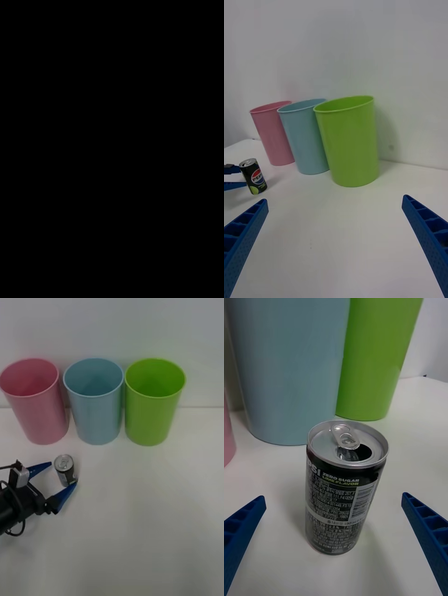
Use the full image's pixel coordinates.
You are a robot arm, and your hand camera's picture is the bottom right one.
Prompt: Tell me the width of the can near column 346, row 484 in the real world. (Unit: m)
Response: Best guess: 0.048m.

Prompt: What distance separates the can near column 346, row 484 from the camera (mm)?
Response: It's roughly 105mm from the lens.

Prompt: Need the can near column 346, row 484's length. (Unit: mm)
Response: Around 111mm, longest side.

